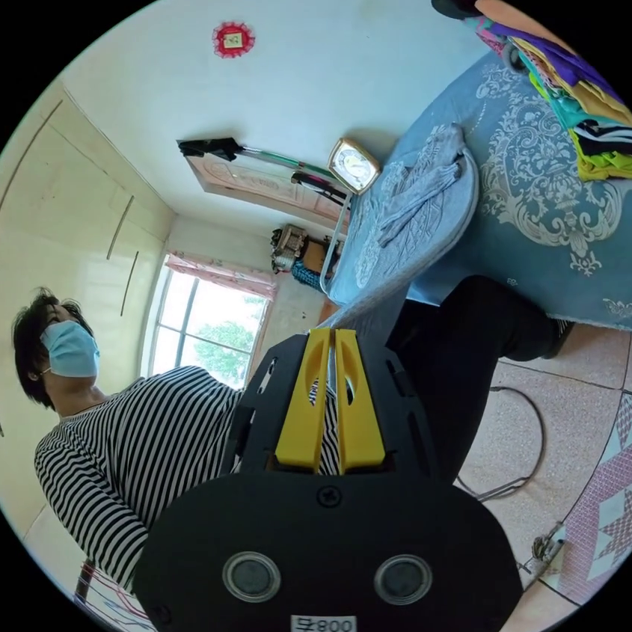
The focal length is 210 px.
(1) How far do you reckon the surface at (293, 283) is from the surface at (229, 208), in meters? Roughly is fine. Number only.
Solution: 1.8
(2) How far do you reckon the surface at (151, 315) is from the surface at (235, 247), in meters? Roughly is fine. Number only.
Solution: 2.4
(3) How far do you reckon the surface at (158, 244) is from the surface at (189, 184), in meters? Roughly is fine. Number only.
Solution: 1.7
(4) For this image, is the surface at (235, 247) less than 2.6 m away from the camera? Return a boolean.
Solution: False
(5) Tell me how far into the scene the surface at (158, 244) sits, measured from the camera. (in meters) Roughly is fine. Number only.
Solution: 3.6
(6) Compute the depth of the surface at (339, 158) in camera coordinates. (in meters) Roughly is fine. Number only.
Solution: 1.5
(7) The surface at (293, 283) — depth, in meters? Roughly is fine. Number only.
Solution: 4.1
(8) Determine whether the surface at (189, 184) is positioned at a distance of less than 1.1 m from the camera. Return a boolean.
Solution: False
